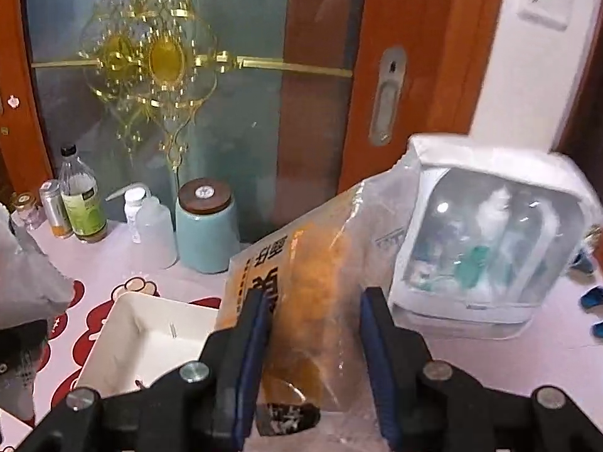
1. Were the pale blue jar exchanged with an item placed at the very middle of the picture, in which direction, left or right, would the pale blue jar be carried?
right
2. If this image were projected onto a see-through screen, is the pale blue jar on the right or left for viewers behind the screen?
right
